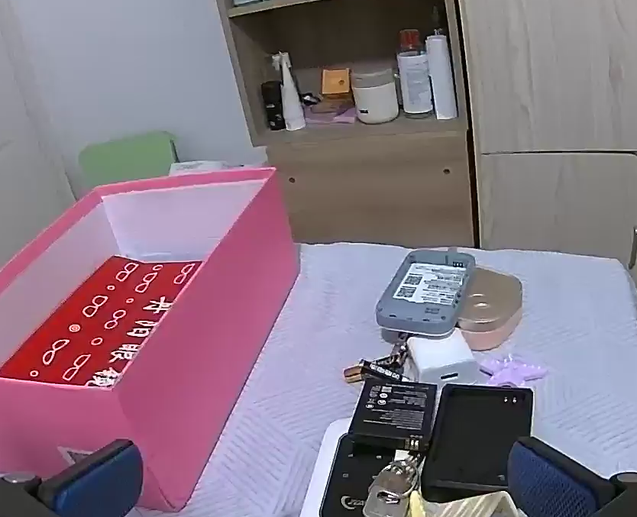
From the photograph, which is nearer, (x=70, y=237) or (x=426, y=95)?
(x=70, y=237)

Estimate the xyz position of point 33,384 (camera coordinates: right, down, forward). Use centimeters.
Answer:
(-16.1, 6.8, 28.8)

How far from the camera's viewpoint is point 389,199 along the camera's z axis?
4.302 feet

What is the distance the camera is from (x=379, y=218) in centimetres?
134.4

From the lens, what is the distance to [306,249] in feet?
1.970

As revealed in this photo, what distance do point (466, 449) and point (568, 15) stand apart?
3.194 feet

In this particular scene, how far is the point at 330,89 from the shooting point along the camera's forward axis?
4.445 ft

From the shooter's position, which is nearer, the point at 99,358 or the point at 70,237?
the point at 99,358

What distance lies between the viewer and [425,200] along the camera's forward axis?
128.9 cm

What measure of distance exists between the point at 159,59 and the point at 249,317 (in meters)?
1.423

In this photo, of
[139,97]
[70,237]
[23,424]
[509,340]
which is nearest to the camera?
[23,424]

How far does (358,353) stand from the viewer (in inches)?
17.45

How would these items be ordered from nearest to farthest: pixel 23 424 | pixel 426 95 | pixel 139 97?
pixel 23 424 → pixel 426 95 → pixel 139 97

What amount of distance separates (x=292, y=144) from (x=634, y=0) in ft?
2.689

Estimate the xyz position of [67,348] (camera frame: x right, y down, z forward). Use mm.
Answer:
(-218, 74, 457)

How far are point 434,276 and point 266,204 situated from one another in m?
0.153

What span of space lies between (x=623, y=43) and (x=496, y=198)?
0.448 metres

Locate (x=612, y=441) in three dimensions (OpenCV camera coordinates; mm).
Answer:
(191, 114, 320)

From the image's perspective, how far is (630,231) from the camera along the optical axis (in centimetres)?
117.1

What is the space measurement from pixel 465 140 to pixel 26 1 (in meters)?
1.454

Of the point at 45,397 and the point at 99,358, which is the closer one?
the point at 45,397

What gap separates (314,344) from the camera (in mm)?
463

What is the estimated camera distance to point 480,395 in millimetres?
362
